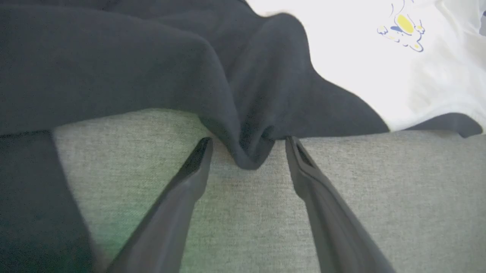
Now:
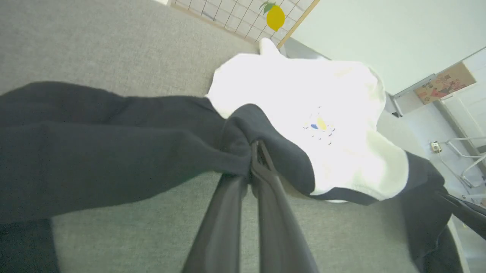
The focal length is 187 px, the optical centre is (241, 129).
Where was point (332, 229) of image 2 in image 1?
[417, 161]
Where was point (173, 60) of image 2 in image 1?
out of view
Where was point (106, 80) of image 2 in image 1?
out of view
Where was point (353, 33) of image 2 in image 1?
out of view
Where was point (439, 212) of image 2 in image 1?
out of view
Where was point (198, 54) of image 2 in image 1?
out of view
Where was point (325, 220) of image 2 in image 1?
[409, 148]
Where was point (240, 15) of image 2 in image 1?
out of view
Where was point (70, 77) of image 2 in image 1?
out of view
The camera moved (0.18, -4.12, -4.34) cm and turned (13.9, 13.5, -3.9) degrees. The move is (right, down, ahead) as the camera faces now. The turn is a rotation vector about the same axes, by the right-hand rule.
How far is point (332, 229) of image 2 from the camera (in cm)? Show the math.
In image 1: (417, 161)
Lens distortion: too large to triangulate
Depth by eye ≈ 21.1 cm
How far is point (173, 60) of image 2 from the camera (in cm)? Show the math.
In image 1: out of view, so can't triangulate
Depth by eye ≈ 20.5 cm
